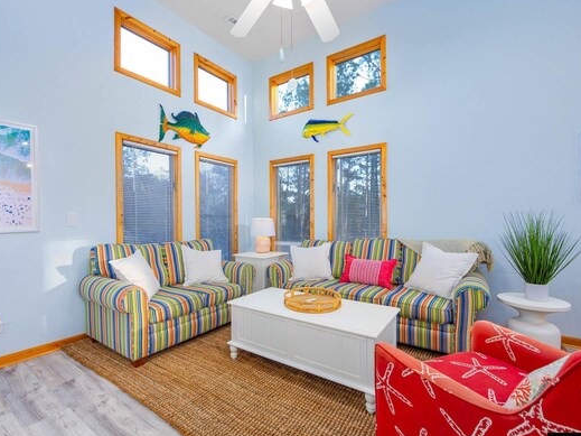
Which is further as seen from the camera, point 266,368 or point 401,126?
point 401,126

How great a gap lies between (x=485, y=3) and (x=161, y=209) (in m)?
4.25

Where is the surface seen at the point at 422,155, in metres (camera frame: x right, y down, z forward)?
(1.54, -0.73, 3.40)

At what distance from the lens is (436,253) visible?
2848mm

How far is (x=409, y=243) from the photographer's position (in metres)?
3.22

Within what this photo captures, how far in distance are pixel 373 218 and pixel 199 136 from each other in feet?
8.50

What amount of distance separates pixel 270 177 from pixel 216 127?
112 centimetres

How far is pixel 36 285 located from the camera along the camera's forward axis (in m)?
2.44

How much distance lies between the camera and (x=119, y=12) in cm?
303

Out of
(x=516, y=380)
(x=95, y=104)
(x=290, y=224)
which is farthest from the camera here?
(x=290, y=224)

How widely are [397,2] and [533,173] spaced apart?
2.49 meters

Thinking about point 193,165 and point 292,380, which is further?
point 193,165

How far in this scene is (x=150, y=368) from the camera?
2.22m

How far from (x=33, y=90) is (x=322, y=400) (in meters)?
3.46

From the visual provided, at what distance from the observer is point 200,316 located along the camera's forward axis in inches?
108

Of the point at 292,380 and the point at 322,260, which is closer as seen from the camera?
the point at 292,380

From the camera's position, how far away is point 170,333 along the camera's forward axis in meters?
2.47

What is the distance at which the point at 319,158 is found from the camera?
13.5 feet

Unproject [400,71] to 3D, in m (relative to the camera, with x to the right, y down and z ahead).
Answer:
(1.32, -1.78, 3.53)

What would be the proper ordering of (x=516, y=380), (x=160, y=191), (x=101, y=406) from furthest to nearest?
(x=160, y=191)
(x=101, y=406)
(x=516, y=380)

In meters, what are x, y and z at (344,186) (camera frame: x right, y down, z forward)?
(0.74, -0.43, 4.01)

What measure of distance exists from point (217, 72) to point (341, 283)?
11.6ft

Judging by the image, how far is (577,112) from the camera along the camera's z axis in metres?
2.70
